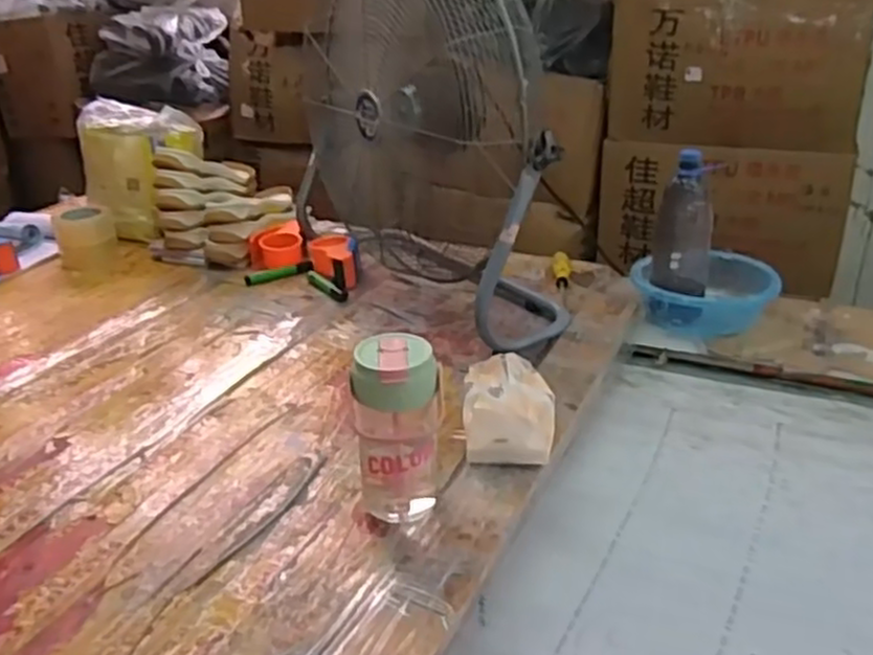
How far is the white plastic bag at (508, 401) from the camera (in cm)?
88.2
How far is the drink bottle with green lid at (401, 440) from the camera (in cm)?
77.2
